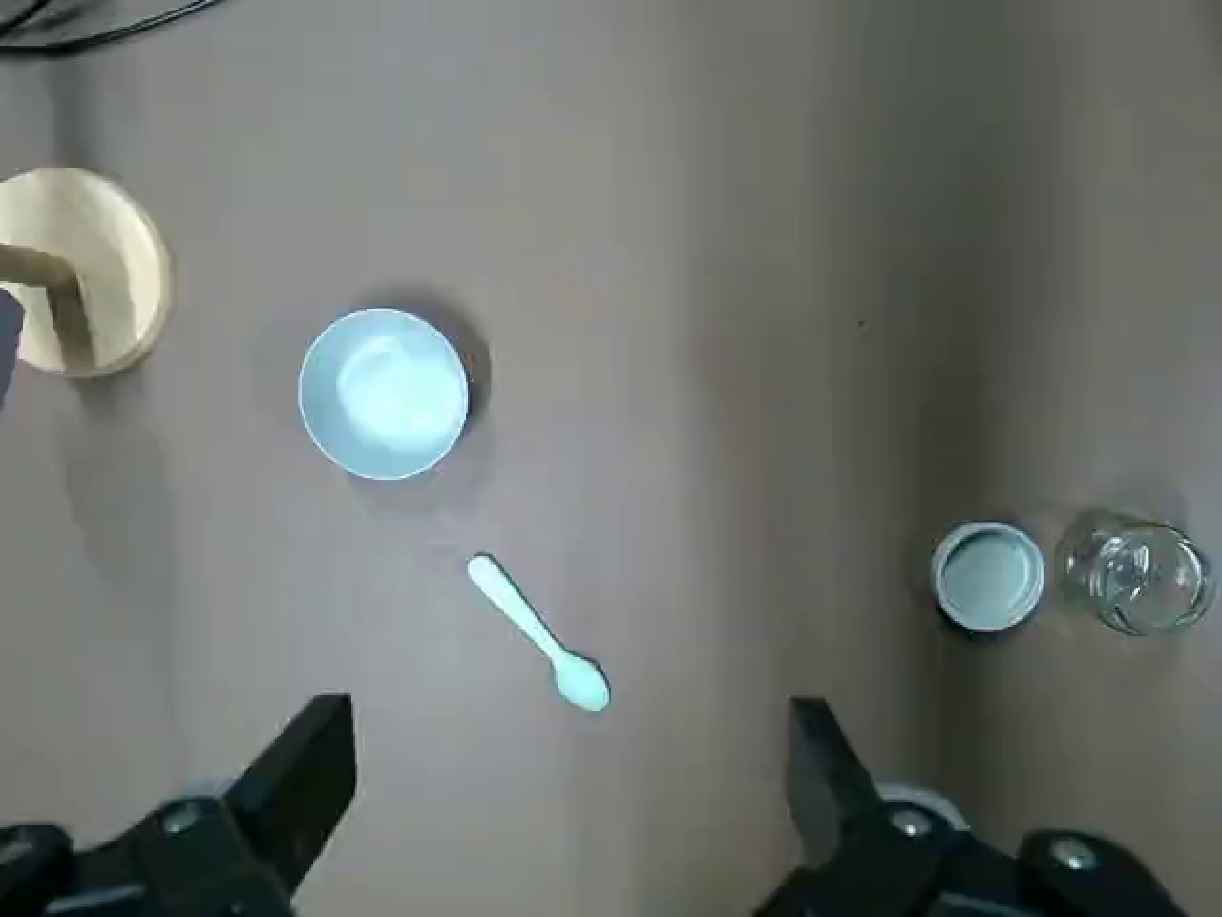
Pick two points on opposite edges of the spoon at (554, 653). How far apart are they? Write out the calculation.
Actual span ≈ 15.7 cm
Edges: (469, 565), (604, 705)
Span in pixels = √((604 - 469)² + (705 - 565)²) = 194 px
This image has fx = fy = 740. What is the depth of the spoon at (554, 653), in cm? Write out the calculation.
Depth = focal length × actual span / span in pixels = 740 × 15.7 / 194 = 59.9 cm
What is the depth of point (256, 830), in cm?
10.5
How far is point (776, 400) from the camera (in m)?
0.57
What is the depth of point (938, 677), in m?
0.60
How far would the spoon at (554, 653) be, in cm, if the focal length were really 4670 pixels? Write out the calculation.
Depth = focal length × actual span / span in pixels = 4670 × 15.7 / 194 = 377.9 cm
